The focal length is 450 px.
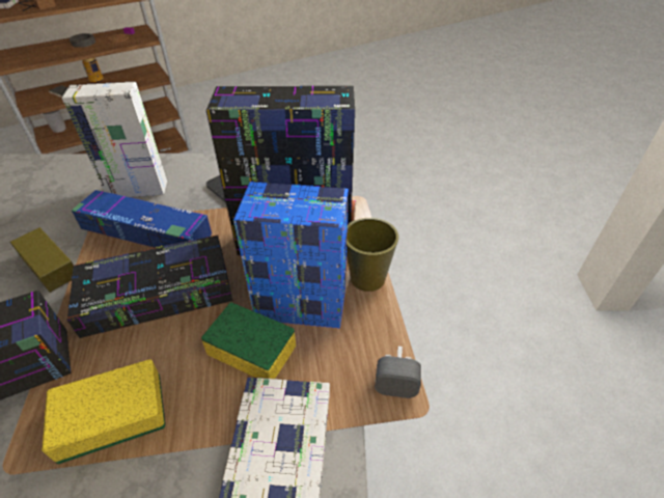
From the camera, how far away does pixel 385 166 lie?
2.219 meters

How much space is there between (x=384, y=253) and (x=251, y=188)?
0.552ft

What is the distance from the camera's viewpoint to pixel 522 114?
2586mm

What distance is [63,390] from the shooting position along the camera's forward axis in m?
0.448

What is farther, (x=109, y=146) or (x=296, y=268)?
(x=109, y=146)

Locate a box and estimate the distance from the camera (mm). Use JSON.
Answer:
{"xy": [116, 138], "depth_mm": 650}

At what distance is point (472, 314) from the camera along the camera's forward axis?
1570 mm

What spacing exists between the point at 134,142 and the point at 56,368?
13.14 inches

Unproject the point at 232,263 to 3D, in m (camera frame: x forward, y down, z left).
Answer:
(0.617, 0.019, 0.136)

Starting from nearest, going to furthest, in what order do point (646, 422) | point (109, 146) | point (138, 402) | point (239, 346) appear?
point (138, 402)
point (239, 346)
point (109, 146)
point (646, 422)

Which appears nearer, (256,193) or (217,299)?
(256,193)

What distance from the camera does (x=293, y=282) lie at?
1.607 feet

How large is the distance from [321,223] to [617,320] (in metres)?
1.524

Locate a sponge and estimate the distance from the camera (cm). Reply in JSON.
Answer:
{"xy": [249, 341], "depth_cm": 48.6}

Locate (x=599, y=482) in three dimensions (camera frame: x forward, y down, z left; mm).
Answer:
(1179, 613, -700)

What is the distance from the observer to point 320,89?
50.5 centimetres

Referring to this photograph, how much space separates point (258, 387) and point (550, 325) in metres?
1.359

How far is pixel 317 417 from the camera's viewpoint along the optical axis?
1.434 feet

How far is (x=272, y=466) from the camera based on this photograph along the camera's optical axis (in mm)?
405
